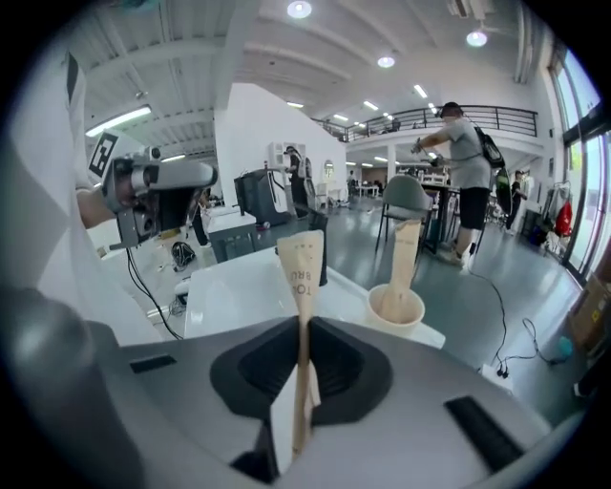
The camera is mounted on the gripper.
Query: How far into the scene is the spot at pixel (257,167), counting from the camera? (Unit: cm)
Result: About 303.3 cm.
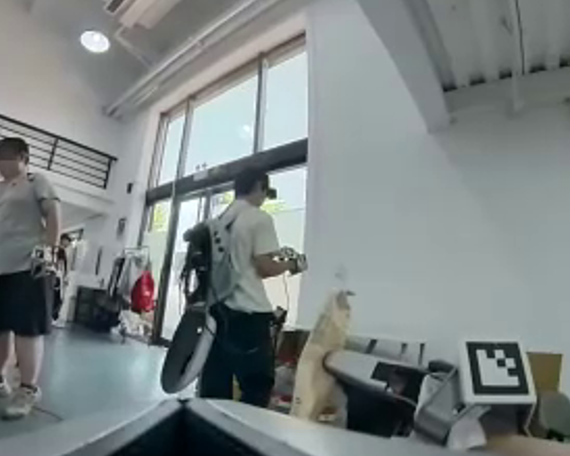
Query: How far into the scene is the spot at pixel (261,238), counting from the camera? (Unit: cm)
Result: About 154.7 cm.
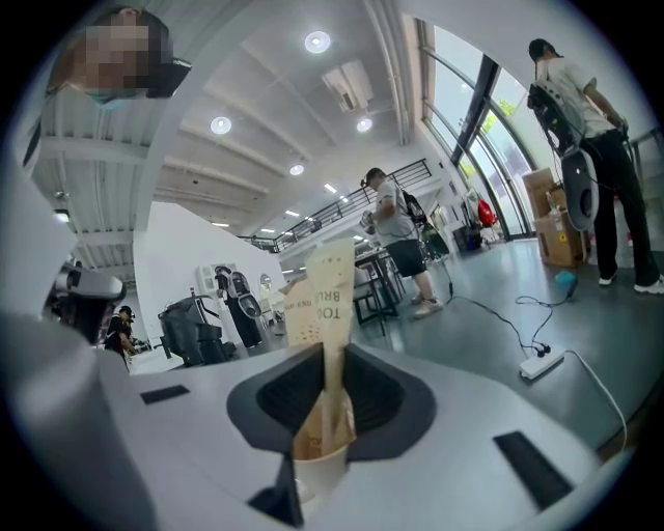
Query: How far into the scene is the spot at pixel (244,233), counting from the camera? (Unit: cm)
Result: About 876.3 cm.
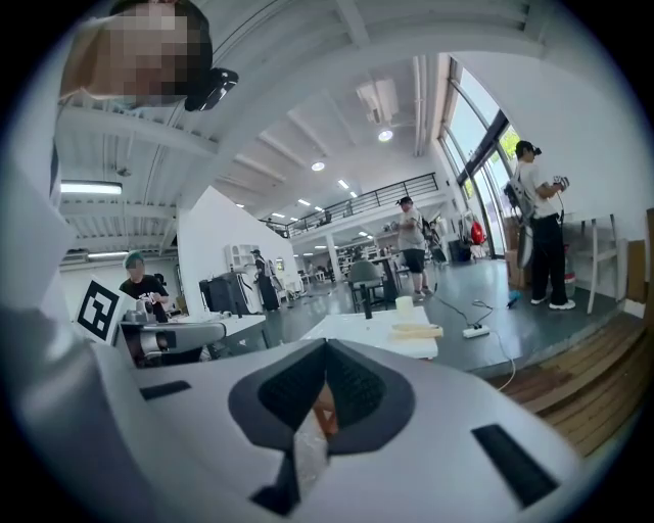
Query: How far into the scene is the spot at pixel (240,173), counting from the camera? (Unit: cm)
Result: About 628.0 cm.
